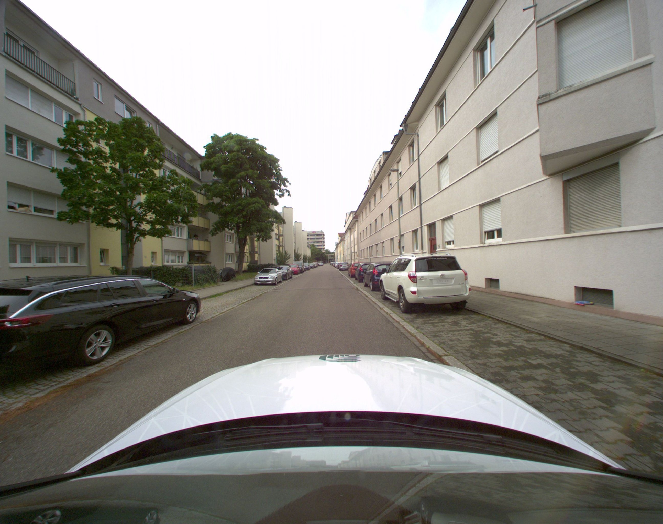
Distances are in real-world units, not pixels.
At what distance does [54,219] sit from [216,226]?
13.8 m

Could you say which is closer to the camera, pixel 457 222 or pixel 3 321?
pixel 3 321

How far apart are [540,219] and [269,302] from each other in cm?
946

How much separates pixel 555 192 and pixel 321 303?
7.68 m

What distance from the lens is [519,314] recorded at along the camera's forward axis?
5863 mm

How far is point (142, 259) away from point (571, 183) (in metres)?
26.7

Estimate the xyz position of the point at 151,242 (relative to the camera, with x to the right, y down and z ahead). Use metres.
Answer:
(-16.40, -1.55, 21.98)

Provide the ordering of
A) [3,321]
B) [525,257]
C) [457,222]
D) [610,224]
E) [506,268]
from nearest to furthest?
[3,321]
[610,224]
[525,257]
[506,268]
[457,222]

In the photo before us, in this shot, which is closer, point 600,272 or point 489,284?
point 600,272

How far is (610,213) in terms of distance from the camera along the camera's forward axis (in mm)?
5324

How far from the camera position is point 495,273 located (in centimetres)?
888

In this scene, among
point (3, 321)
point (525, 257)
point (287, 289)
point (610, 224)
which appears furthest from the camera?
point (287, 289)

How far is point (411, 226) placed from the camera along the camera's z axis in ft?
57.4

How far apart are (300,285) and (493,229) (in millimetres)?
12100

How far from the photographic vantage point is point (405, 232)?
19.0 meters

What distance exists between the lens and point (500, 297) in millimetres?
8200

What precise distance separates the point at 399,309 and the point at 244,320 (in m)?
4.57

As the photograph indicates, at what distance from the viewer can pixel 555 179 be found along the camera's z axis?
643 cm

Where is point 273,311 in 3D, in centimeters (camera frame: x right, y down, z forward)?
(-206, 165, 812)

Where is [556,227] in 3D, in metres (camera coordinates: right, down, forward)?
(5.72, -0.84, 6.44)

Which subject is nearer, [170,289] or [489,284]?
[170,289]

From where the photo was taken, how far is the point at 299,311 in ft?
25.6

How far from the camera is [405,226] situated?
1904cm
